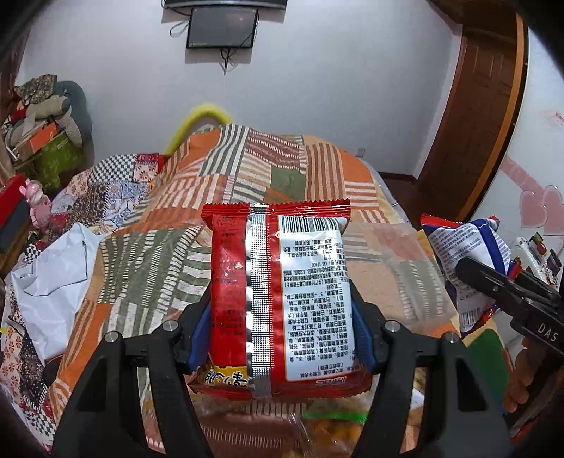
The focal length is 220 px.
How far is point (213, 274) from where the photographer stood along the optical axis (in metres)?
0.098

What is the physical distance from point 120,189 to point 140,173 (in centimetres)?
10.7

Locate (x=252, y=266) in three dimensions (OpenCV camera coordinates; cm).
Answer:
(-1.4, 1.8, 9.9)

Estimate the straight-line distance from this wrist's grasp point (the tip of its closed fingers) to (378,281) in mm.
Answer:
225

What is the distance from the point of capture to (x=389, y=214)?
22.20 inches

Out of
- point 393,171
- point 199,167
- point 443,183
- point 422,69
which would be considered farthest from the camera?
point 393,171

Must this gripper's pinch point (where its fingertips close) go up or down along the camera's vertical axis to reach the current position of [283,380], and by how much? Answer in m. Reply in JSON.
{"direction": "down", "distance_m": 0.030}

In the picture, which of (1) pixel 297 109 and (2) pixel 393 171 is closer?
(1) pixel 297 109

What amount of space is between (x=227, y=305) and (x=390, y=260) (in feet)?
1.042

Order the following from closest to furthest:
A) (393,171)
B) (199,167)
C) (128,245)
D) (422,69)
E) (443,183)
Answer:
(128,245) < (199,167) < (422,69) < (443,183) < (393,171)

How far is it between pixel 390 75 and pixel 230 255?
1.939 meters

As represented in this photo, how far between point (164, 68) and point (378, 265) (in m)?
1.488

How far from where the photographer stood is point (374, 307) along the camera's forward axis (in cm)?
8.8

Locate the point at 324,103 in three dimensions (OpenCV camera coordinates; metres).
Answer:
(0.304, -0.913, 1.380)

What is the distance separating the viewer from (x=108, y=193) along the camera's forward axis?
64.0 cm

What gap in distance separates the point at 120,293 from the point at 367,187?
0.659 m

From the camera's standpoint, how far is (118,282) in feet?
0.806

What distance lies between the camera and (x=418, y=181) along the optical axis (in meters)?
2.028

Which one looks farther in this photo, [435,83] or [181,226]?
[435,83]

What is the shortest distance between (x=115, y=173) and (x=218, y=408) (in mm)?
900

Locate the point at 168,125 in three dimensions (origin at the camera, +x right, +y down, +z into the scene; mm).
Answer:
(-761, -684, 1183)

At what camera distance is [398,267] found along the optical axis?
32.0cm

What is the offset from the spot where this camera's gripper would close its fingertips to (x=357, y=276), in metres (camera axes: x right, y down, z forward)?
(0.112, 0.037, 0.172)

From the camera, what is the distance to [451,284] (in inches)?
5.25

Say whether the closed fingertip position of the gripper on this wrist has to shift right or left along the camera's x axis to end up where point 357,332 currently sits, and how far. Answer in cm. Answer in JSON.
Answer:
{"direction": "right", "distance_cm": 3.2}

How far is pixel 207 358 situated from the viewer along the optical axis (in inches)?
3.10

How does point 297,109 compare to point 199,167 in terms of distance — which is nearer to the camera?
point 199,167
